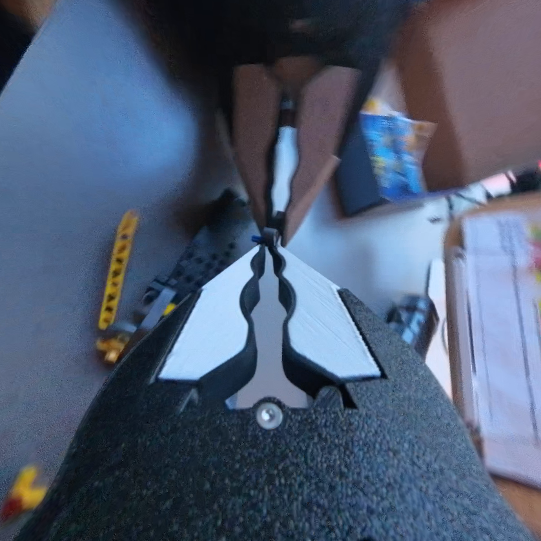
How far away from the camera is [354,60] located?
4.41 inches

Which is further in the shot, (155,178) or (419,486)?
(155,178)

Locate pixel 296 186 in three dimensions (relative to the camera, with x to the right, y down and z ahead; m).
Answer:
(0.016, -0.052, 0.141)

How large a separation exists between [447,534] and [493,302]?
12.37 inches

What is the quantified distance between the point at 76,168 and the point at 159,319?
0.127 metres

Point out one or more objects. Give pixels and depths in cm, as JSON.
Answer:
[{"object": "blue printed carton", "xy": [389, 164], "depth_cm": 34.7}]

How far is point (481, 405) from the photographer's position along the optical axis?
0.240m

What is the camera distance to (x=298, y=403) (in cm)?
22.4

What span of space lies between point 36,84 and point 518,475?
1.713 feet

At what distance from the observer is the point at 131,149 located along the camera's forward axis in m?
0.184

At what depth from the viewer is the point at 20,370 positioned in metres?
0.137

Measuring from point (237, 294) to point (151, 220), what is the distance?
13.2cm

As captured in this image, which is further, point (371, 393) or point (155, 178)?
point (155, 178)

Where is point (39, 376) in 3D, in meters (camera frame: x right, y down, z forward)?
(-0.143, 0.066, 0.140)

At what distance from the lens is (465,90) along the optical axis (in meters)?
0.352

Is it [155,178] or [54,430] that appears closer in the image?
[54,430]

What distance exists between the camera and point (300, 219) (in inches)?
6.10

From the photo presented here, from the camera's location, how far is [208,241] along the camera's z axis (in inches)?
7.06
